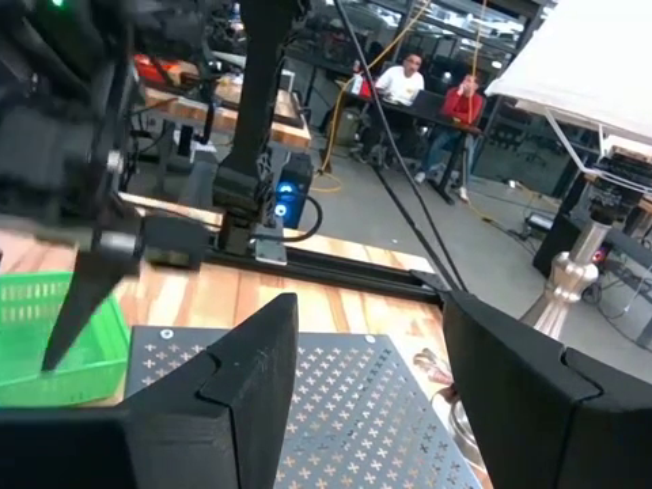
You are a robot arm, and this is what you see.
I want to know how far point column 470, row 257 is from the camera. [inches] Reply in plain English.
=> The distance from the camera to point column 470, row 257 is 132.2 in.
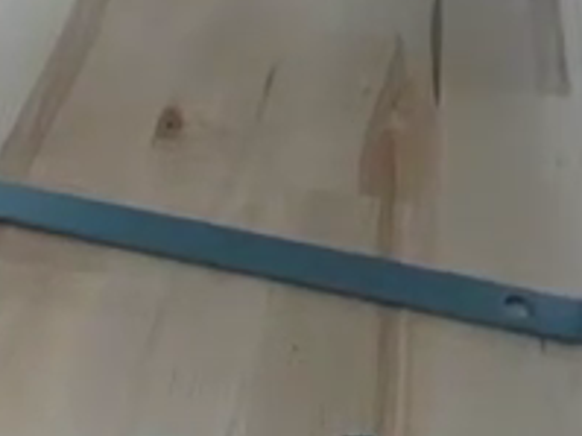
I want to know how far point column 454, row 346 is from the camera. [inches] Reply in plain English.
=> The distance from the camera to point column 454, row 346 is 9.8 in.
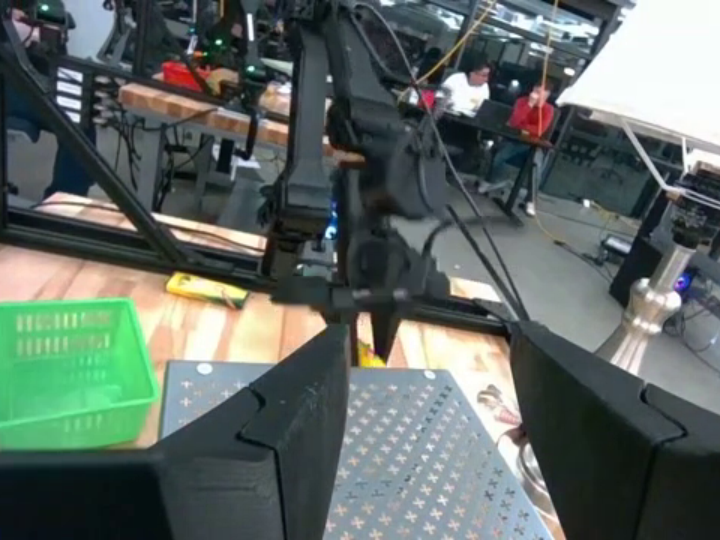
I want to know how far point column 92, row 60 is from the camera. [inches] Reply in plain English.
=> The distance from the camera to point column 92, row 60 is 62.2 in.
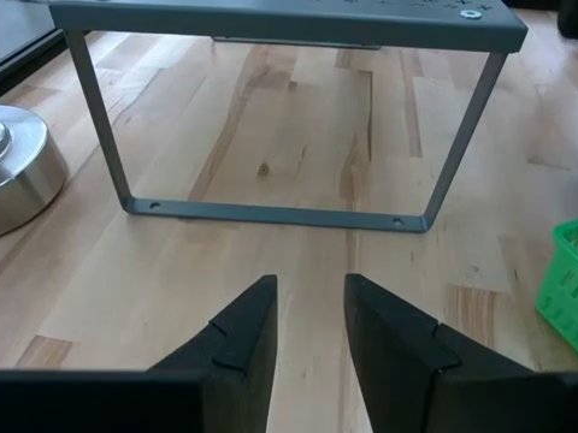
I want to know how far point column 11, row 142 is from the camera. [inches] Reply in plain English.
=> The distance from the camera to point column 11, row 142 is 10.3 in.
